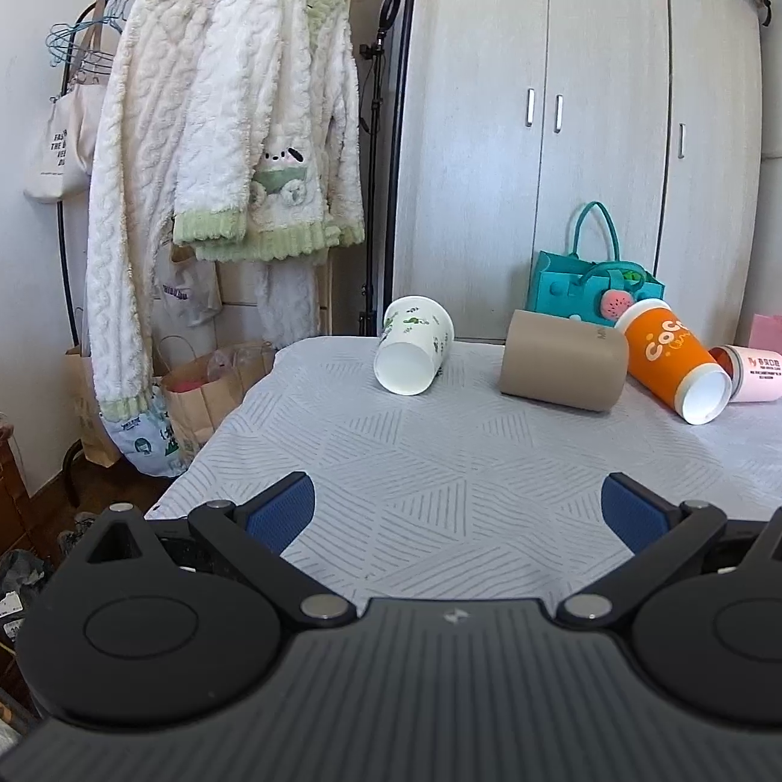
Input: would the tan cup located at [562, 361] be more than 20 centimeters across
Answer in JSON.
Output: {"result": false}
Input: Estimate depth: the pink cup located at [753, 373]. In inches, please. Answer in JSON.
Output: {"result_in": 16.0}
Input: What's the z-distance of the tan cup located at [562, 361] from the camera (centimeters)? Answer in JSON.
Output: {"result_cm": 36.6}
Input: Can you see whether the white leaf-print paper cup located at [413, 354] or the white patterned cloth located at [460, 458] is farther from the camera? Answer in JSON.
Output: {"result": "white leaf-print paper cup"}
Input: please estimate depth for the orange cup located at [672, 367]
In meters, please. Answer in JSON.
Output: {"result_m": 0.388}
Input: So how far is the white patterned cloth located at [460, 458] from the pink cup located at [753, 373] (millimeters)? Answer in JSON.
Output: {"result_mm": 340}
